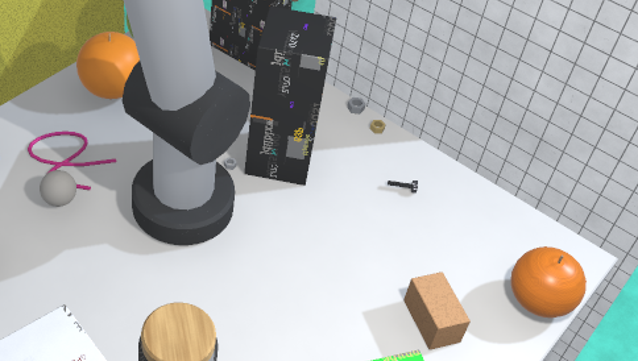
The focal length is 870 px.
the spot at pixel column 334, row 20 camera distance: 905 millimeters
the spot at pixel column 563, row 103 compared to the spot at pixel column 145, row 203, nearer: The spot at pixel column 145, row 203
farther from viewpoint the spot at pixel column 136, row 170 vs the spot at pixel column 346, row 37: The spot at pixel column 346, row 37
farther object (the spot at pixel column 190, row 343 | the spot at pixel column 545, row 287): The spot at pixel column 545, row 287
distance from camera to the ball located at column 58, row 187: 900 millimeters
